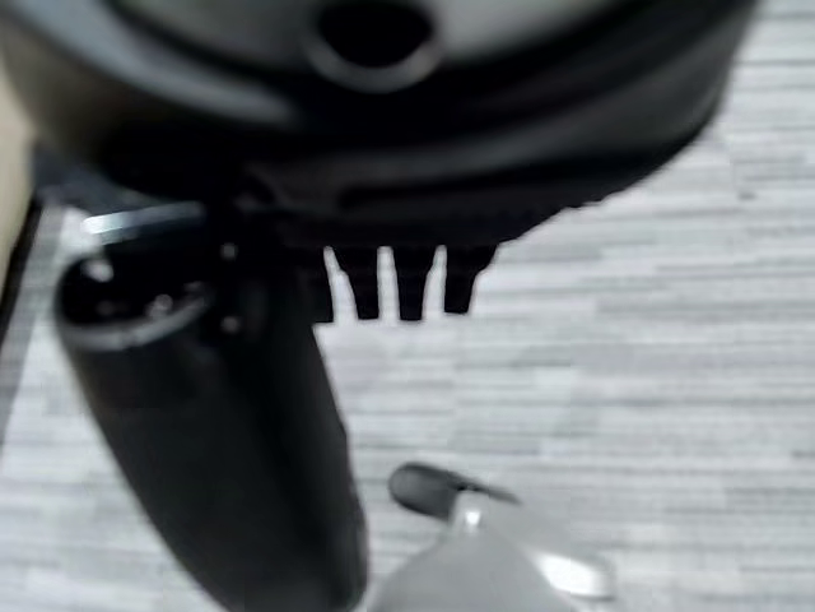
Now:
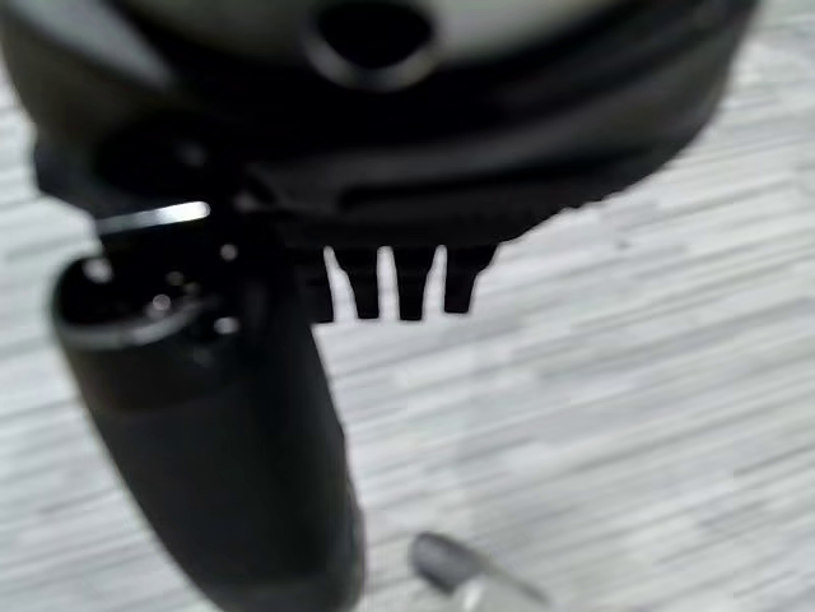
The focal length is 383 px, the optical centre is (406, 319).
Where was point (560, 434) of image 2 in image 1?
[587, 363]
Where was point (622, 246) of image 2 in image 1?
[722, 187]
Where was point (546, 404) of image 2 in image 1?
[580, 333]
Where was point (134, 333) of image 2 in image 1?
on the gripper
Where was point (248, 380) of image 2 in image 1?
on the gripper
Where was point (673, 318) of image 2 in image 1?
[758, 275]
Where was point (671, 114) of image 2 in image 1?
on the gripper
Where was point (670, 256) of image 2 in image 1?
[779, 208]
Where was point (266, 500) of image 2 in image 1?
on the gripper
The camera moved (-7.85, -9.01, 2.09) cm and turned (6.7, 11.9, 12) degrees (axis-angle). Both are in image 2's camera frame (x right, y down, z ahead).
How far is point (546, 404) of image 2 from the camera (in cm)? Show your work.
Match in image 1: (580, 333)
Lens distortion: small
With the camera's turn undone = (580, 333) rotated by (-6.7, -11.9, -12) degrees = (496, 349)
Disparity in y = 349 - 404 = -55 px
Pixels from centre = 349 - 319 = 30 px
Depth = (focal length × move down - pixels from centre × move ahead) / disparity = (383 × (-9.01) - 30 × 2.09) / (-55) = (-3450.83 - 62.7) / (-55) = -3513.53 / (-55) = 63.9 cm
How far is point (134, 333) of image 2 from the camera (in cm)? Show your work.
Match in image 1: it moves with the camera, so can't triangulate
Depth ≈ 5.2 cm
